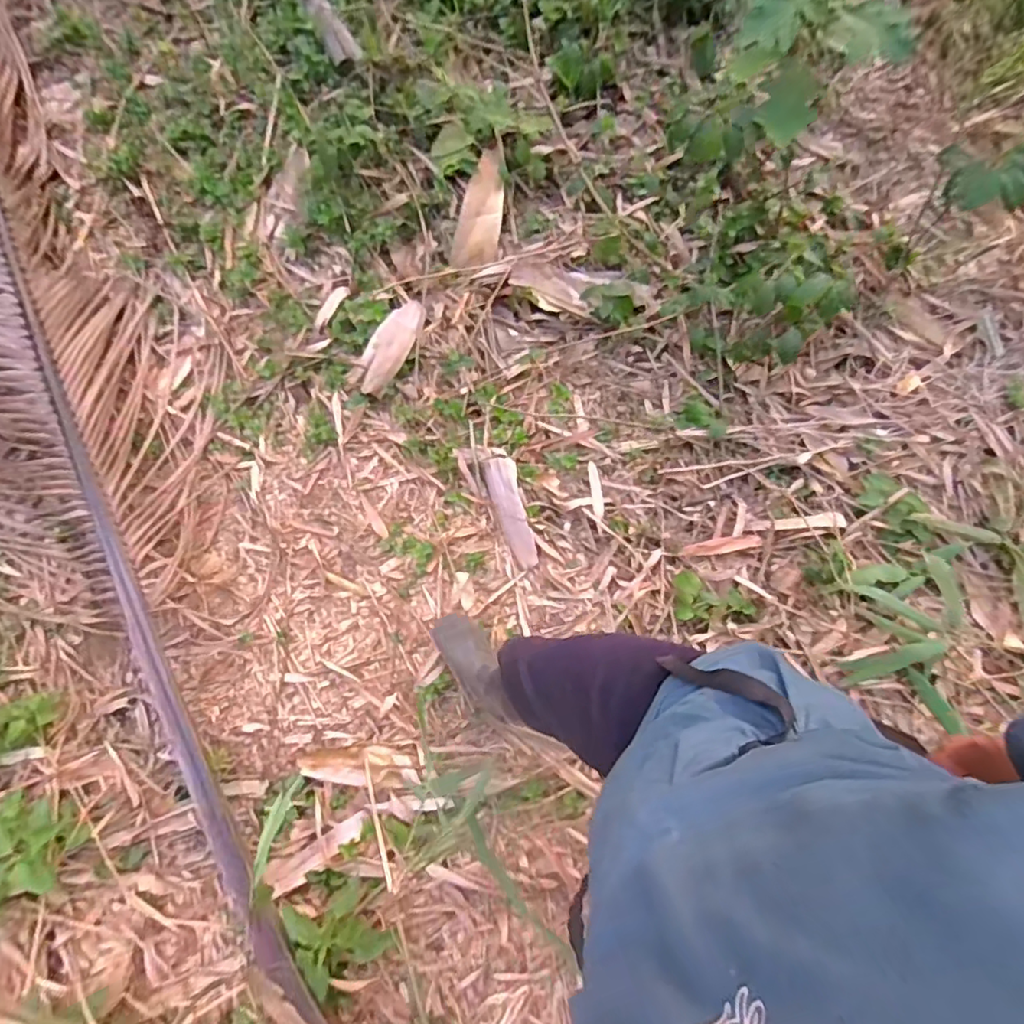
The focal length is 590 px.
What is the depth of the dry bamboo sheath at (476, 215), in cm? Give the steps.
Edges: (497, 148), (471, 267)
Actual size ≈ 34.0 cm
Size in the image = sqrt((497 - 471)^2 + (267 - 148)^2) = 122 px
Distance = focal length * actual size / size in the image = 590 * 34.0 / 122 = 164.4 cm
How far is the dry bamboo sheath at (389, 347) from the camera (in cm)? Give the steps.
Edges: (414, 300), (363, 394)
Actual size ≈ 28.5 cm
Size in the image = sqrt((414 - 363)^2 + (394 - 300)^2) = 107 px
Distance = focal length * actual size / size in the image = 590 * 28.5 / 107 = 157.1 cm
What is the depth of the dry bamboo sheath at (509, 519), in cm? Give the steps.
Edges: (495, 455), (525, 570)
Actual size ≈ 28.6 cm
Size in the image = sqrt((525 - 495)^2 + (570 - 455)^2) = 119 px
Distance = focal length * actual size / size in the image = 590 * 28.6 / 119 = 141.8 cm
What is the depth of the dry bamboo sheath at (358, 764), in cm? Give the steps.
Edges: (297, 766), (417, 766)
Actual size ≈ 27.1 cm
Size in the image = 417 - 297 = 120 px
Distance = focal length * actual size / size in the image = 590 * 27.1 / 120 = 133.2 cm
